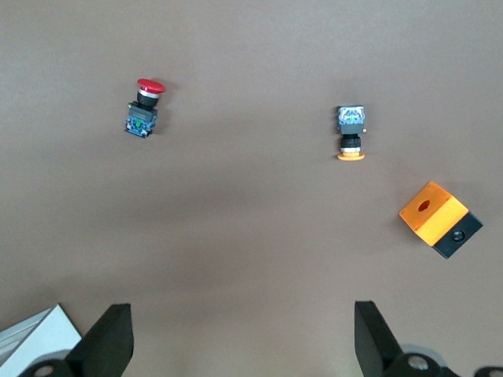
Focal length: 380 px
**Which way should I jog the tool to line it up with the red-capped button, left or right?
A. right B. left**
B. left

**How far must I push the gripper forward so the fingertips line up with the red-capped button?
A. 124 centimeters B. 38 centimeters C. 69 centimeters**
B. 38 centimeters

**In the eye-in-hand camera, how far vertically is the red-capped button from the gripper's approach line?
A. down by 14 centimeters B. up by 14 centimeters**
B. up by 14 centimeters

